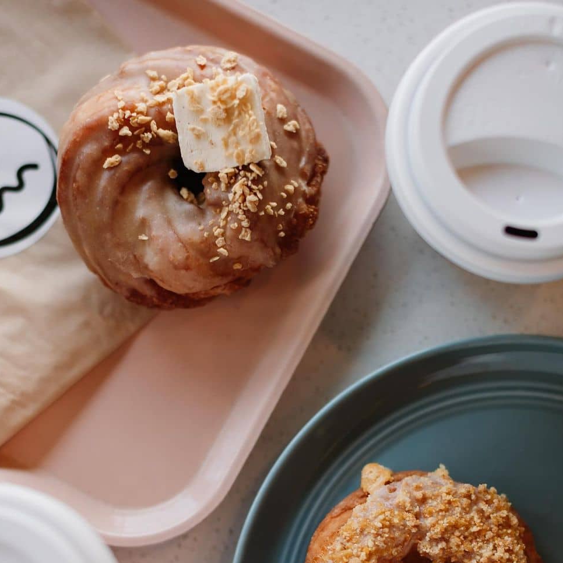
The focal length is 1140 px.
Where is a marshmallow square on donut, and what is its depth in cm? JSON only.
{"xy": [221, 123], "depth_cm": 38.7}
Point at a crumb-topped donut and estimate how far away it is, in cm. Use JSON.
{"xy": [175, 201], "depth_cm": 39.9}
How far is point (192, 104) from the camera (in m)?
0.39
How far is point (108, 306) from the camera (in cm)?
43.3
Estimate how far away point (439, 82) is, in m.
0.40
